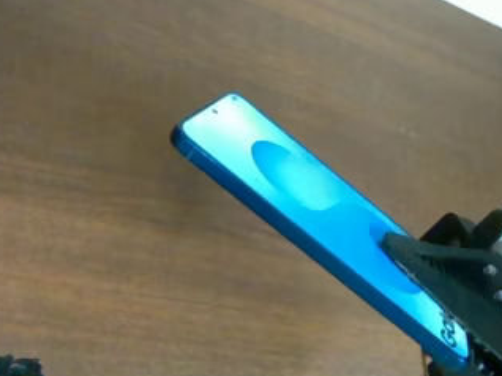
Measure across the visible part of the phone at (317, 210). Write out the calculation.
Physical size: about 15.4 cm
Opposite edges: (196, 113), (457, 323)
Apparent size = sqrt((457 - 196)^2 + (323 - 113)^2) = 335 px
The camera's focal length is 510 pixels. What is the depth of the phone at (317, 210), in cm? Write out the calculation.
Distance from the camera = focal length * physical size / apparent size = 510 * 15.4 / 335 = 23.4 cm
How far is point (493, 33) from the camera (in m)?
0.767
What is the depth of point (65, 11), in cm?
45.3
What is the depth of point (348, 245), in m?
0.224
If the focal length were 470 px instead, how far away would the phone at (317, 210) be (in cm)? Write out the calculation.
Distance from the camera = focal length * physical size / apparent size = 470 * 15.4 / 335 = 21.6 cm
